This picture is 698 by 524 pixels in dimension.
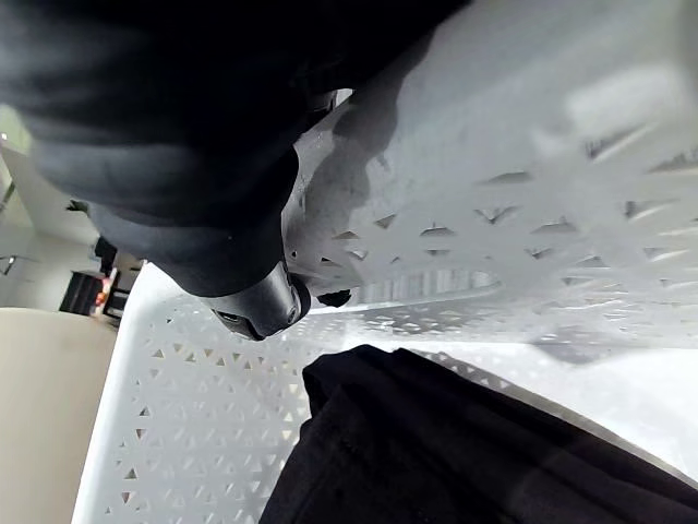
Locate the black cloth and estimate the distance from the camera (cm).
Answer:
(458, 447), 16.1 cm

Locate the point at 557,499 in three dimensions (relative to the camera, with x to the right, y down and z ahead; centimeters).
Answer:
(9.2, 9.5, 13.7)

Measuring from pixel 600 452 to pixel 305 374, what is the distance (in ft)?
0.537

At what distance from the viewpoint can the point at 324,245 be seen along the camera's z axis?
8.7 centimetres

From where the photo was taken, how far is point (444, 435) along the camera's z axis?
16.6cm

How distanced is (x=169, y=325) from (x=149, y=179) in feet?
0.515

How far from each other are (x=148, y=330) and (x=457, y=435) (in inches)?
6.75

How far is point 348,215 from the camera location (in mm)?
74

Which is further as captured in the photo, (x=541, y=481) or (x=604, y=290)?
(x=541, y=481)

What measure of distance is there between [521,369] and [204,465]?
194 millimetres

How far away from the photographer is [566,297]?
0.098 m

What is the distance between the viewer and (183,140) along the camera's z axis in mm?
43

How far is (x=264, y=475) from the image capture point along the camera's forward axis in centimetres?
21.6

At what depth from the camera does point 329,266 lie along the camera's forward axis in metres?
0.097

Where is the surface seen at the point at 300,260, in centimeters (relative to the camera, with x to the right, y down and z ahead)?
(-1.2, -0.4, 9.8)

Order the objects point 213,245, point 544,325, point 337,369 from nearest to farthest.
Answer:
point 213,245
point 544,325
point 337,369

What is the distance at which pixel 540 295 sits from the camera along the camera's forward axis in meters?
0.099

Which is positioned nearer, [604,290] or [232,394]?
[604,290]
